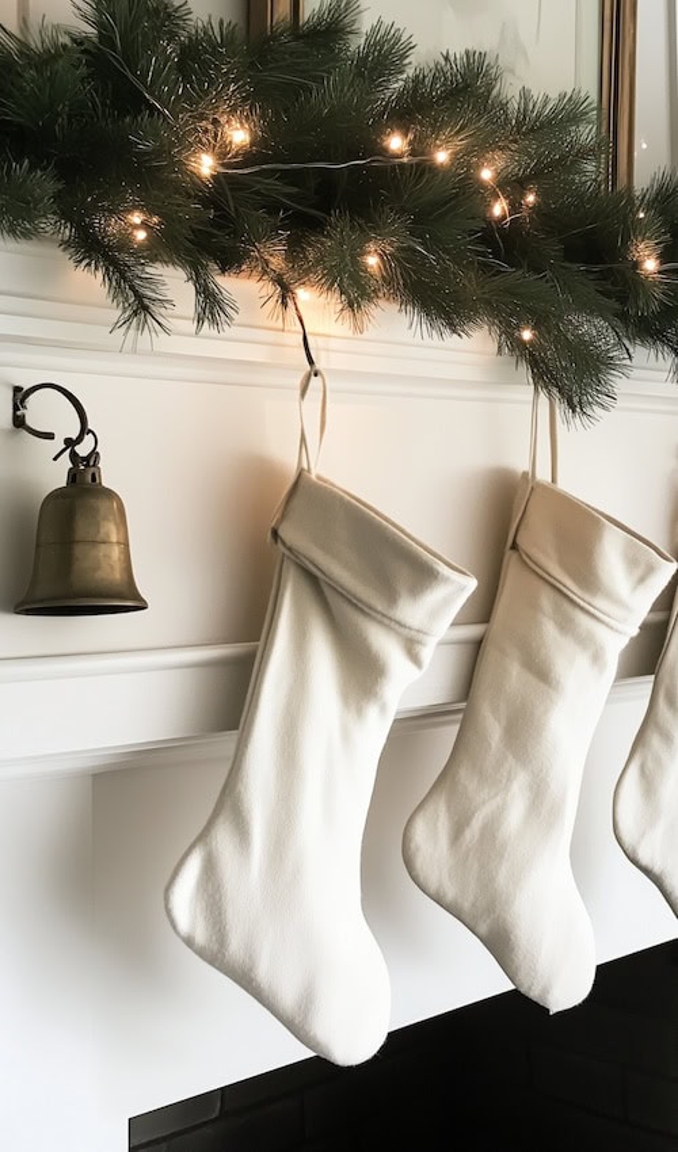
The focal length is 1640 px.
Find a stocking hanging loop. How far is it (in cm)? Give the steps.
Pixel: (322, 419)
Endpoints: (311, 473), (313, 366)
Apparent span = √((313 - 311)² + (473 - 366)²) = 107 px
Real span ≈ 8.8 cm
Depth = focal length · real span / apparent span = 1640 · 8.8 / 107 = 134.9 cm
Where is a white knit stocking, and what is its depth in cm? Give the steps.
Pixel: (313, 770)
Endpoints: (275, 1014), (357, 504)
Apparent span = √((357 - 275)² + (1014 - 504)²) = 517 px
Real span ≈ 41.3 cm
Depth = focal length · real span / apparent span = 1640 · 41.3 / 517 = 131.0 cm
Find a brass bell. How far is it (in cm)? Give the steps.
Pixel: (80, 540)
Endpoints: (58, 385), (88, 613)
Apparent span = √((88 - 58)² + (613 - 385)²) = 230 px
Real span ≈ 16.8 cm
Depth = focal length · real span / apparent span = 1640 · 16.8 / 230 = 119.8 cm
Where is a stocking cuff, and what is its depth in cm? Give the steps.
Pixel: (369, 557)
Endpoints: (285, 500), (453, 614)
Apparent span = √((453 - 285)² + (614 - 500)²) = 203 px
Real span ≈ 16.2 cm
Depth = focal length · real span / apparent span = 1640 · 16.2 / 203 = 130.9 cm
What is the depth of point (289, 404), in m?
1.379
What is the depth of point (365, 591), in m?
1.305
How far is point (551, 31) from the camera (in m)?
1.610
